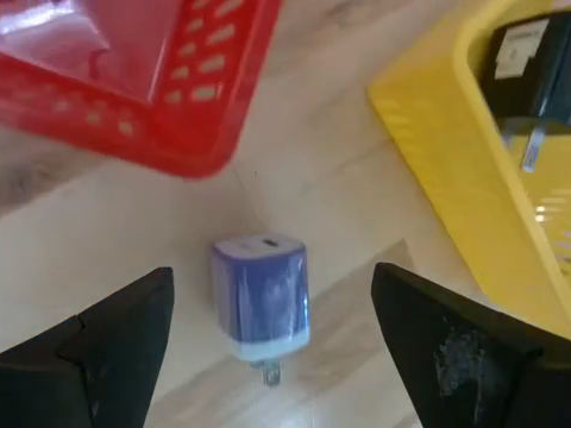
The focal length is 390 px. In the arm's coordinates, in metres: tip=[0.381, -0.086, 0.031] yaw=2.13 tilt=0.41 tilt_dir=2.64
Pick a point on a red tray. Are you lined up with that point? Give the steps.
Red tray: pixel (98, 71)
Where the gripper would land: (257, 270)
Gap right in the picture ~ -0.045 m
Gap up in the picture ~ 0.062 m
Picture right, in the arm's axes = (cos(yaw), sin(yaw)) = (cos(2.13), sin(2.13)) = (-0.531, 0.848)
Picture up, in the arm's axes = (-sin(yaw), cos(yaw)) = (-0.848, -0.531)
Move = gap right * picture right + gap up * picture up = -0.045 * (-0.531, 0.848) + 0.062 * (-0.848, -0.531) = (-0.029, -0.071) m
New position = tip + move = (0.381, -0.086) + (-0.029, -0.071) = (0.352, -0.157) m
Length of the move = sqrt((-0.029)**2 + (-0.071)**2) = 0.077 m
Lined up (within 0.02 m)? 0.077 >= 0.02, so no
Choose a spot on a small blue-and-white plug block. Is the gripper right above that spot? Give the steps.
Small blue-and-white plug block: pixel (262, 295)
Where the gripper would land: (257, 270)
Gap right in the picture ~ 0.002 m
Gap up in the picture ~ -0.008 m
Picture right, in the arm's axes = (cos(yaw), sin(yaw)) = (cos(2.13), sin(2.13)) = (-0.531, 0.848)
Picture up, in the arm's axes = (-sin(yaw), cos(yaw)) = (-0.848, -0.531)
Move = gap right * picture right + gap up * picture up = 0.002 * (-0.531, 0.848) + (-0.008) * (-0.848, -0.531) = (0.006, 0.006) m
New position = tip + move = (0.381, -0.086) + (0.006, 0.006) = (0.387, -0.080) m
Length of the move = sqrt(0.006**2 + 0.006**2) = 0.008 m
Lined up (within 0.02 m)? 0.008 < 0.02, so yes
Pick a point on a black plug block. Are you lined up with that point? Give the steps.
Black plug block: pixel (548, 71)
Where the gripper would land: (257, 270)
Gap right in the picture ~ 0.110 m
Gap up in the picture ~ 0.067 m
Picture right, in the arm's axes = (cos(yaw), sin(yaw)) = (cos(2.13), sin(2.13)) = (-0.531, 0.848)
Picture up, in the arm's axes = (-sin(yaw), cos(yaw)) = (-0.848, -0.531)
Move = gap right * picture right + gap up * picture up = 0.110 * (-0.531, 0.848) + 0.067 * (-0.848, -0.531) = (-0.115, 0.058) m
New position = tip + move = (0.381, -0.086) + (-0.115, 0.058) = (0.266, -0.028) m
Length of the move = sqrt((-0.115)**2 + 0.058**2) = 0.129 m
Lined up (within 0.02 m)? 0.129 >= 0.02, so no
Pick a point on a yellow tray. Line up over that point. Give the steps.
Yellow tray: pixel (478, 178)
Where the gripper would land: (257, 270)
Gap right in the picture ~ 0.070 m
Gap up in the picture ~ 0.028 m
Picture right, in the arm's axes = (cos(yaw), sin(yaw)) = (cos(2.13), sin(2.13)) = (-0.531, 0.848)
Picture up, in the arm's axes = (-sin(yaw), cos(yaw)) = (-0.848, -0.531)
Move = gap right * picture right + gap up * picture up = 0.070 * (-0.531, 0.848) + 0.028 * (-0.848, -0.531) = (-0.061, 0.044) m
New position = tip + move = (0.381, -0.086) + (-0.061, 0.044) = (0.320, -0.042) m
Length of the move = sqrt((-0.061)**2 + 0.044**2) = 0.075 m
Lined up before the move (within 0.02 m)? 0.075 >= 0.02, so no
